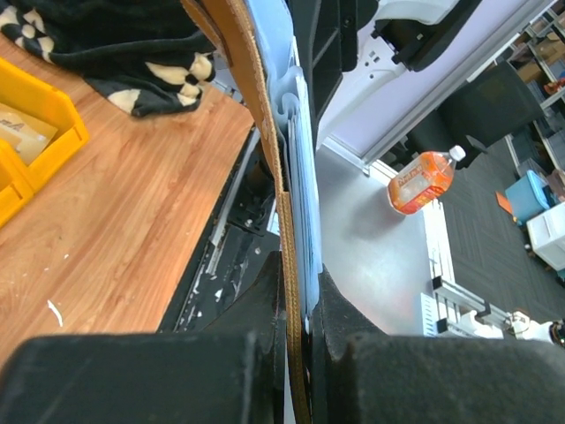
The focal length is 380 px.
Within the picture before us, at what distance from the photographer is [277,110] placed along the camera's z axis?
0.098m

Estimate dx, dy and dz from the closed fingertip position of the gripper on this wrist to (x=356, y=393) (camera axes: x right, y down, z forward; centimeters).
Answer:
(-0.1, -0.3, -11.3)

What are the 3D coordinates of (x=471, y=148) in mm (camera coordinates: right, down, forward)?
(1170, -390, 2288)

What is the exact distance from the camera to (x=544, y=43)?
16.908 ft

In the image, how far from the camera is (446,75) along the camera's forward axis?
792 mm

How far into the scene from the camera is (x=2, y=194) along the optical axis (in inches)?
17.00

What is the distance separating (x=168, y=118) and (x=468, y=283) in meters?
2.493

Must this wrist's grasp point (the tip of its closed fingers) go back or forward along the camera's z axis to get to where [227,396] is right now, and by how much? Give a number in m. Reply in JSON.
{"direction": "back", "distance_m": 0.116}

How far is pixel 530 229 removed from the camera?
3.458 m

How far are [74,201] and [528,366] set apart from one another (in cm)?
57.3

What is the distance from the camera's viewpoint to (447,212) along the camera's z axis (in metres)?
2.963

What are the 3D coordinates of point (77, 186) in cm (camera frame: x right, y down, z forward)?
(-27.9, -3.4, 53.3)

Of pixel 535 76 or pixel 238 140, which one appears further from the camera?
pixel 535 76

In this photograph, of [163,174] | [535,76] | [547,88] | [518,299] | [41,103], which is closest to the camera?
[41,103]

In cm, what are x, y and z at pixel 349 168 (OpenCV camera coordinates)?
(16.5, -10.7, 93.3)

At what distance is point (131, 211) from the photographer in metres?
0.557

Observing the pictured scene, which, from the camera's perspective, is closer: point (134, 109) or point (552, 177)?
point (134, 109)

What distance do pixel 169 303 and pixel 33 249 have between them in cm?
17.1

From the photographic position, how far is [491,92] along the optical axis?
244.0 cm

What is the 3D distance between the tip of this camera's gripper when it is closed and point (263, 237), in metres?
0.511

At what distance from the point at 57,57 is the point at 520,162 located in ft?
16.628

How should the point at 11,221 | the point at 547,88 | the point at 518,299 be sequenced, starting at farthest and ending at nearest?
the point at 547,88 → the point at 518,299 → the point at 11,221

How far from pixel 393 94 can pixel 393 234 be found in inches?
12.52

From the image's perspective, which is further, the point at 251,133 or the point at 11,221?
the point at 251,133

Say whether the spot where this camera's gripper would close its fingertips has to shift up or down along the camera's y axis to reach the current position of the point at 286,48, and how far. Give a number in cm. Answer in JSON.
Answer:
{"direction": "up", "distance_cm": 6.5}

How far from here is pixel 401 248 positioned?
2.850 ft

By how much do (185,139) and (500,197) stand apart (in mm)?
3921
